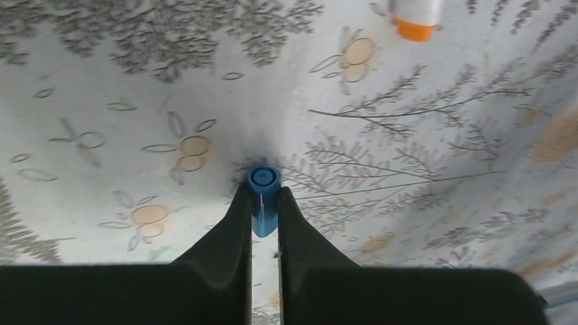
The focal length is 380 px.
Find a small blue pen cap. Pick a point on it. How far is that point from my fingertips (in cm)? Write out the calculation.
Where the fingertips would meet: pixel (268, 191), depth ≈ 14.9 cm
Small blue pen cap: pixel (264, 178), depth ≈ 14.2 cm
Ahead = object depth - fingertip depth = 14.2 - 14.9 = -0.7 cm
Right of the fingertips ≈ -0.1 cm
Down from the fingertips ≈ -0.6 cm
Total distance = √(ahead² + right² + down²) = √((-0.7)² + (-0.1)² + (-0.6)²) = 0.9 cm
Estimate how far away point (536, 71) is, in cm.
15.6
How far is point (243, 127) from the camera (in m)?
0.128
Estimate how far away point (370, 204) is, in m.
0.187
